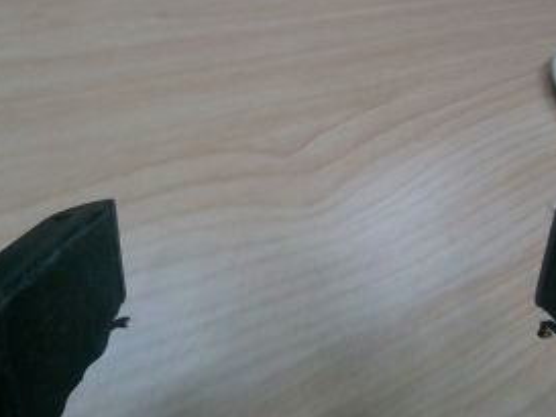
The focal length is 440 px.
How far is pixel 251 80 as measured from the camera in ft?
0.648

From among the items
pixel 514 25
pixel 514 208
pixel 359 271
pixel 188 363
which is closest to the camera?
pixel 188 363

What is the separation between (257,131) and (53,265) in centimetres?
11.9

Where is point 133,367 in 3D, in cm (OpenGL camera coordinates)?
(-3.9, -4.2, -11.9)

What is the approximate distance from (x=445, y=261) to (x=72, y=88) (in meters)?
0.161

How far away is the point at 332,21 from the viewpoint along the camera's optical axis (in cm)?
23.3

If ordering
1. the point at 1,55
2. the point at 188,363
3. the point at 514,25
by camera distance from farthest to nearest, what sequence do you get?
the point at 514,25, the point at 1,55, the point at 188,363

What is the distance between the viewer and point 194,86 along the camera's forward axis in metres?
0.192

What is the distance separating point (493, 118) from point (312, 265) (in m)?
0.116

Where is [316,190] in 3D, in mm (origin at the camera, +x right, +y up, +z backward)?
(14, 7, -162)

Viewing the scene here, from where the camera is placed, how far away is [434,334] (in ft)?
0.429

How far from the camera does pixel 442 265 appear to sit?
0.479ft

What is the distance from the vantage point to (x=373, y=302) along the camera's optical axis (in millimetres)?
136

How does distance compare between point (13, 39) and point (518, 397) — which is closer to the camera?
point (518, 397)

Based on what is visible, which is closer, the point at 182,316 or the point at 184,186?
the point at 182,316

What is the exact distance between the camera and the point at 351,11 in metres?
0.242

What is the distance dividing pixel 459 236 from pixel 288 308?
6.7 centimetres

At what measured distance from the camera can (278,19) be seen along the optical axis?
230 mm

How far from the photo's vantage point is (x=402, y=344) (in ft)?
0.421

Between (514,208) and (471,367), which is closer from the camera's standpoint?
(471,367)

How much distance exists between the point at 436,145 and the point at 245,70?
91mm

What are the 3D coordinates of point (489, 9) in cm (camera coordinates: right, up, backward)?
(12.6, 11.9, -25.7)

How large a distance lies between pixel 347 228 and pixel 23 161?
0.384 feet
